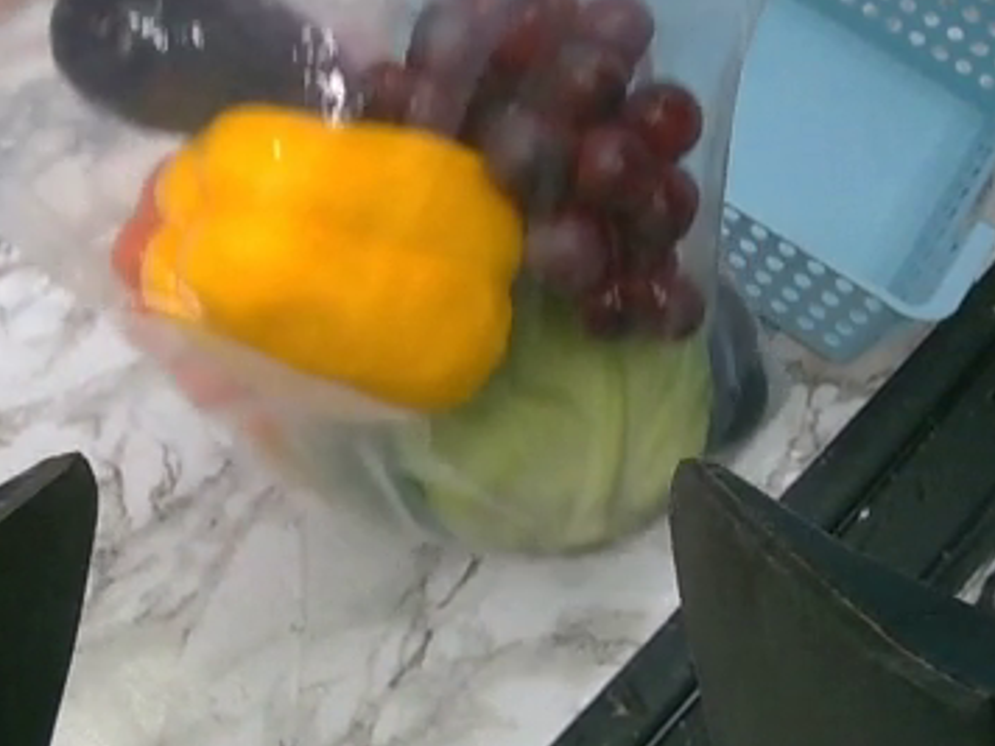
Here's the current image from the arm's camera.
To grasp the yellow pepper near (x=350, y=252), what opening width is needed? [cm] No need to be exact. 6 centimeters
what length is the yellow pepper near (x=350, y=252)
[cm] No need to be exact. 9 centimeters
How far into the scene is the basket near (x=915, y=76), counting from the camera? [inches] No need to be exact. 24 inches
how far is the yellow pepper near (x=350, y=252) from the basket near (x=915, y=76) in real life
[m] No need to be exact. 0.50 meters
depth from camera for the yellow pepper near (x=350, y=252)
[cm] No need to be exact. 24 centimeters
